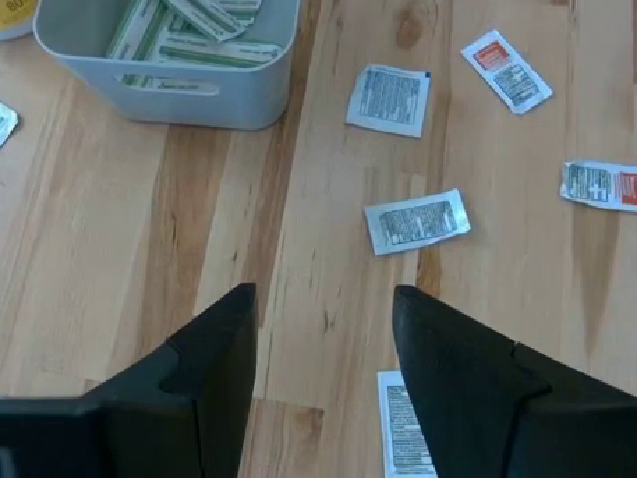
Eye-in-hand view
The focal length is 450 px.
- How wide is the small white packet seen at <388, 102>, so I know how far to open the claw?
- 5.0 cm
